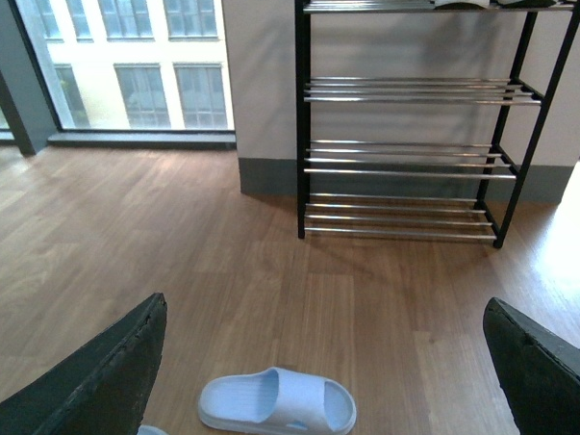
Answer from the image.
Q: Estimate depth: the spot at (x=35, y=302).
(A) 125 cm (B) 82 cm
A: (B) 82 cm
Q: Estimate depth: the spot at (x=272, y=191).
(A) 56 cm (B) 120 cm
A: (B) 120 cm
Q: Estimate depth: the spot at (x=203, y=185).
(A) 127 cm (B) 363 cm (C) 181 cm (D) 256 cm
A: (A) 127 cm
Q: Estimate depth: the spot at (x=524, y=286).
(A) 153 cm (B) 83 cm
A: (B) 83 cm
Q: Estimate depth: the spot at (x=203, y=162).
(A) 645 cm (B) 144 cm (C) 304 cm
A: (B) 144 cm
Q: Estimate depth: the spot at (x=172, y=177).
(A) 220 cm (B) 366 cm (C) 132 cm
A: (C) 132 cm
